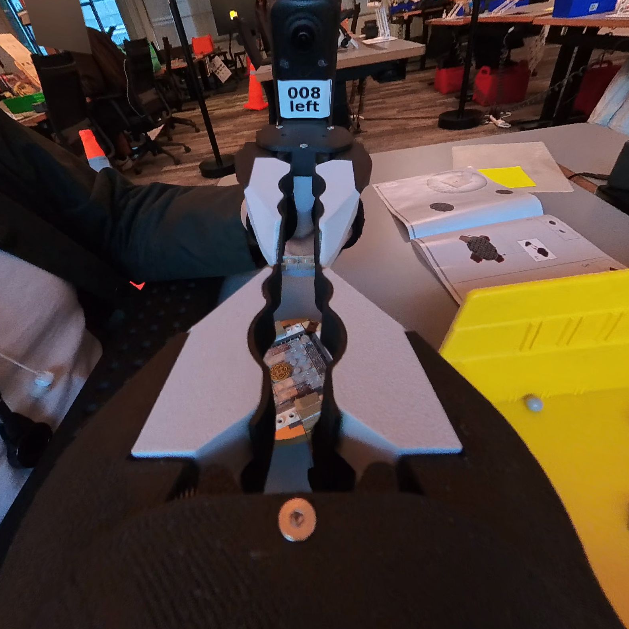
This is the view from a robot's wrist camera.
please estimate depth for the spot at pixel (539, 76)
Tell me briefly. Somewhere near 3.78 metres.
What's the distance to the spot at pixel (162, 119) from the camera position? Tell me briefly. I'd say 3.22 metres.
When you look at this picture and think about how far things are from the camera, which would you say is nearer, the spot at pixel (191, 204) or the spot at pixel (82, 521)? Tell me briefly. The nearer one is the spot at pixel (82, 521).
